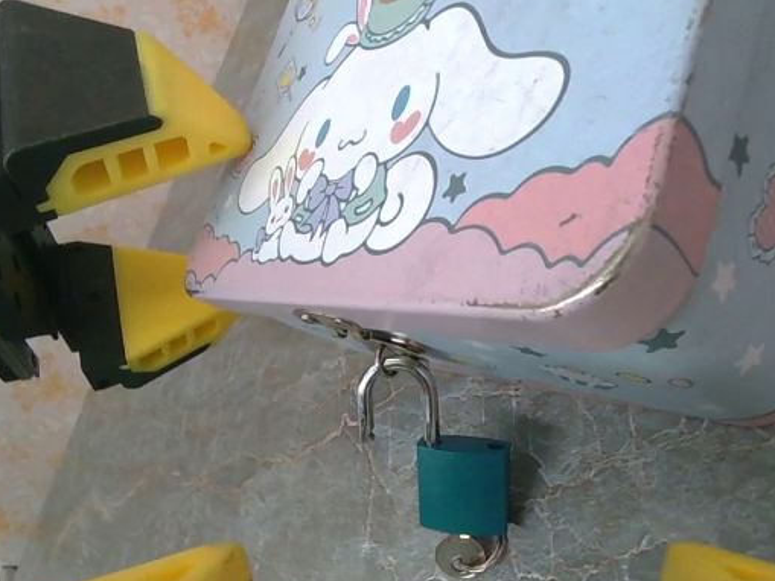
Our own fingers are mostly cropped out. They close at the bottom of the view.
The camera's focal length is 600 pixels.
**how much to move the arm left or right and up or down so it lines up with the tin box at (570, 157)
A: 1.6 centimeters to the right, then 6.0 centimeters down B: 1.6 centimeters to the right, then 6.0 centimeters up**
B

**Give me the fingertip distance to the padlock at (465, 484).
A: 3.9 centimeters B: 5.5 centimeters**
B

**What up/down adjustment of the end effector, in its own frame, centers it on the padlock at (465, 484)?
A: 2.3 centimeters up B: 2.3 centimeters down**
B

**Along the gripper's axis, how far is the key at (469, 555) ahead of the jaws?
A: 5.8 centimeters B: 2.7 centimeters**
A

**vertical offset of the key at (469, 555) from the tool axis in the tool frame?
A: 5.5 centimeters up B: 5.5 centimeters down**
B

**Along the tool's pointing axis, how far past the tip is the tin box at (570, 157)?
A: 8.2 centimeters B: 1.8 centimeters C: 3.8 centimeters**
B

